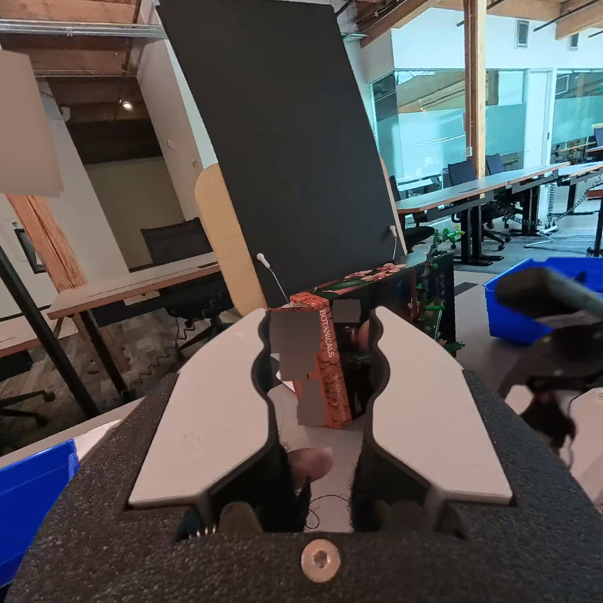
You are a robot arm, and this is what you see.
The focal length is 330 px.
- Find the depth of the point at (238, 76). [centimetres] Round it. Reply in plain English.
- Looks like 51 cm.
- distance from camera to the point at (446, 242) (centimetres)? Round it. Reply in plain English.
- I'd estimate 391 cm.
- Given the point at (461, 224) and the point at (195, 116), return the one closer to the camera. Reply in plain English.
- The point at (461, 224) is nearer the lens.
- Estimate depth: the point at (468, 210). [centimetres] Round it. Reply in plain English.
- About 325 cm from the camera.
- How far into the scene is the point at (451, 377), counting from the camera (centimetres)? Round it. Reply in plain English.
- I'd say 9 cm.
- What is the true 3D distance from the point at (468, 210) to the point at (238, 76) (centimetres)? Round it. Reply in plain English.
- I'd say 331 cm.
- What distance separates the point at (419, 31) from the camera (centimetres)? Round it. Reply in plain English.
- It's 507 cm away.
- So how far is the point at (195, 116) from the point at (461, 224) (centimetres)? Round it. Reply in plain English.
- My estimate is 342 cm.
